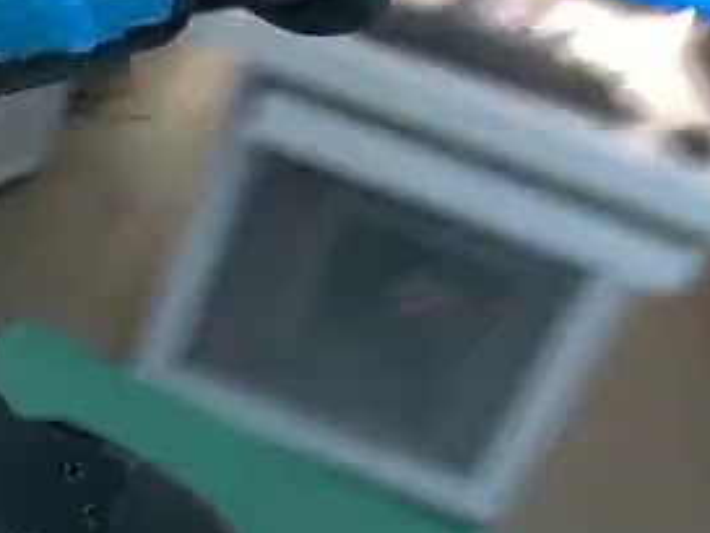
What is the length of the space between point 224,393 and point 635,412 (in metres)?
0.949

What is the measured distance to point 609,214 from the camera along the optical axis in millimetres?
1039

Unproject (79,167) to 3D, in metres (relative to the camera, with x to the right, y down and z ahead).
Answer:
(-0.569, -0.204, 2.045)

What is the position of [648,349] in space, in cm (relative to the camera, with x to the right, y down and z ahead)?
(63.7, 18.1, 239.8)

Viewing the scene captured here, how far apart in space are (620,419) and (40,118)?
1.253 meters

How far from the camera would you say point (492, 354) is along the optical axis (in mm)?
1444

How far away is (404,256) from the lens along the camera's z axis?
1.392 meters

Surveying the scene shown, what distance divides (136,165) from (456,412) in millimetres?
998

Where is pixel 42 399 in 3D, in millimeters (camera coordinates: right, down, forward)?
(-150, 64, 478)

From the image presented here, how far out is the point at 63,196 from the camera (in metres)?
1.912

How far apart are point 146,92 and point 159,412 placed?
2.152 meters

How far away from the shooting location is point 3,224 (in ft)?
5.722

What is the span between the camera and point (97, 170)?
2064 mm

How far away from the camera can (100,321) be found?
1614 millimetres

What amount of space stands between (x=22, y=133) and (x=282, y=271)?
0.702 m

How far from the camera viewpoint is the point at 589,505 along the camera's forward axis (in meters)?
1.767

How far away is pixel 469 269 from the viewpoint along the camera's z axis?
1388mm
